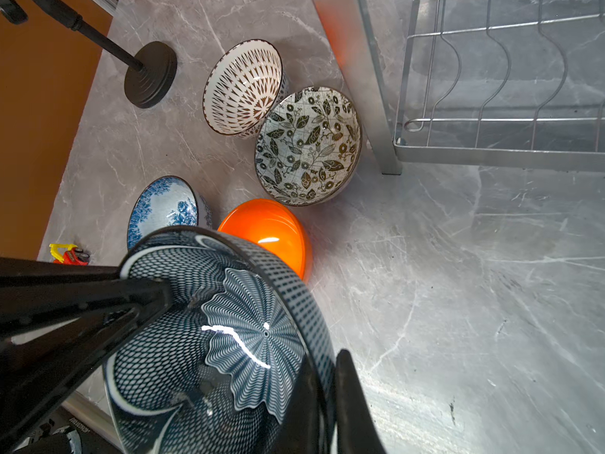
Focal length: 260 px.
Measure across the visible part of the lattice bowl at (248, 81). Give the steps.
Physical size: about 11.4 cm
Edge pixels: (213, 129), (275, 48)
Size in the image = sqrt((275 - 213)^2 + (129 - 48)^2) = 102 px
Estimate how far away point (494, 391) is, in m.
0.212
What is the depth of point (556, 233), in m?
0.216
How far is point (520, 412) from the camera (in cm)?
20.4
